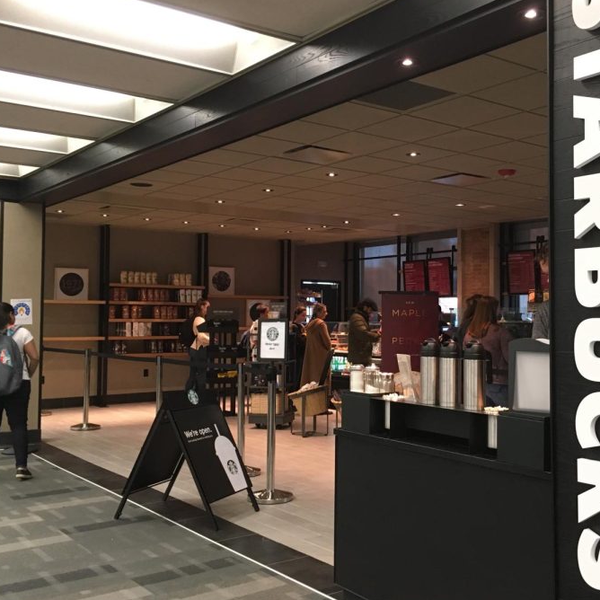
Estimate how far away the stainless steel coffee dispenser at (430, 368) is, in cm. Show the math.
Opposite edges: (430, 339), (428, 405)
Real size ≈ 29.7 cm
Size in the image = √((430 − 428)² + (405 − 339)²) = 66 px
Focal length ≈ 750 px
Depth = focal length × real size / size in the image = 750 × 29.7 / 66 = 337.5 cm
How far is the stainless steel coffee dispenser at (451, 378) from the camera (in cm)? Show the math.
Opposite edges: (451, 340), (451, 409)
Real size ≈ 30.1 cm
Size in the image = 409 − 340 = 69 px
Depth = focal length × real size / size in the image = 750 × 30.1 / 69 = 327.2 cm
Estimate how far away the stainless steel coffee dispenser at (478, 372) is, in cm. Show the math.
Opposite edges: (476, 341), (476, 410)
Real size ≈ 29.6 cm
Size in the image = 410 − 341 = 69 px
Depth = focal length × real size / size in the image = 750 × 29.6 / 69 = 321.7 cm
